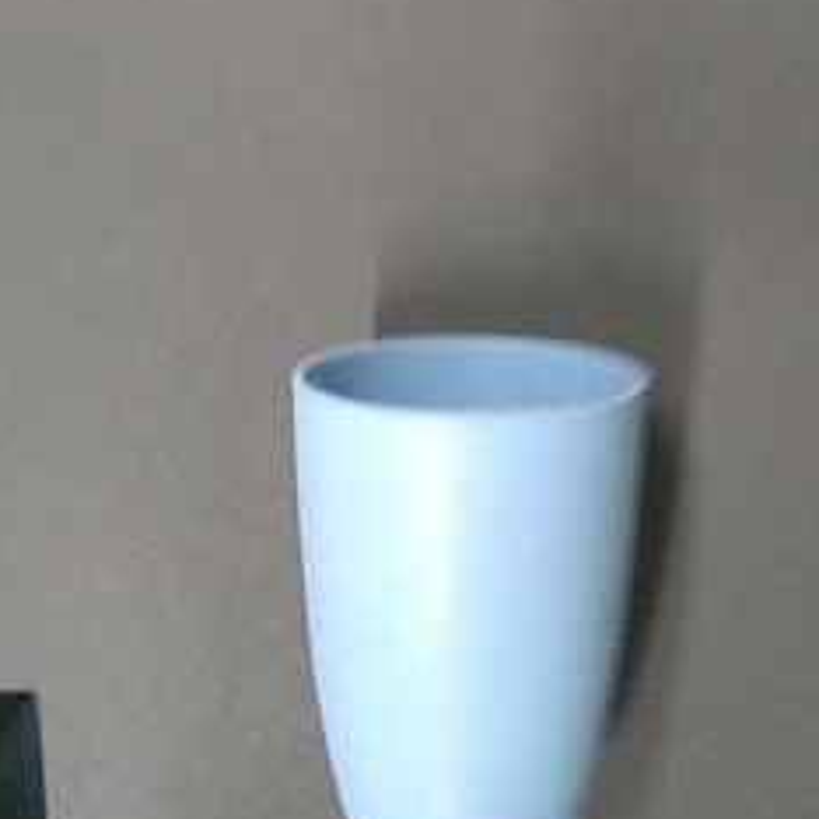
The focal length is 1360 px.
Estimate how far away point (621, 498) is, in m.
0.286
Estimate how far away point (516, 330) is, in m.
0.338
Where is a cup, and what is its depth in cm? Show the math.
Position in the image: (467, 603)
Opposite edges: (306, 607), (631, 607)
Apparent size = 631 - 306 = 325 px
True size ~ 7.1 cm
Depth = focal length * true size / apparent size = 1360 * 7.1 / 325 = 29.7 cm
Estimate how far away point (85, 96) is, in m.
0.344
